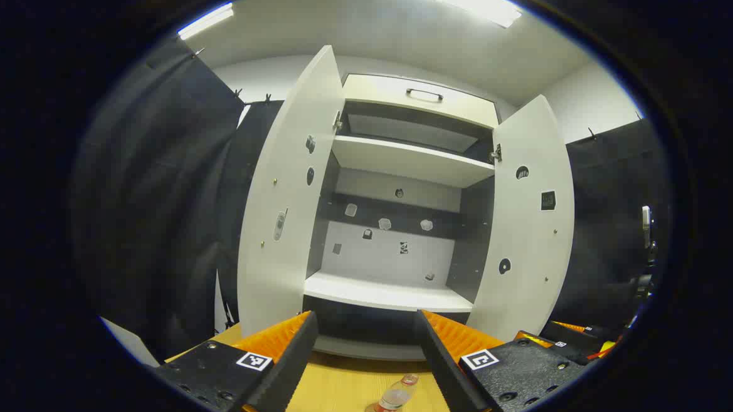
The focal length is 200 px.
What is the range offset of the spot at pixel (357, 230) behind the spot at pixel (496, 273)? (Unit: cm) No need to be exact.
37
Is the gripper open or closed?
It is open.
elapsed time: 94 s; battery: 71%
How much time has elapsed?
94 seconds
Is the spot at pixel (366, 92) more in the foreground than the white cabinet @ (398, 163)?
Yep.
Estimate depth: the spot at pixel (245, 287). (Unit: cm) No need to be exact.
22
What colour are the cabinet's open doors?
The cabinet's open doors are white.
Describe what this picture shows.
A gripper with black and orange fingers faces a tall cabinet with its doors open, with a small clear bottle on the yellowish surface below and dark curtains on both sides.
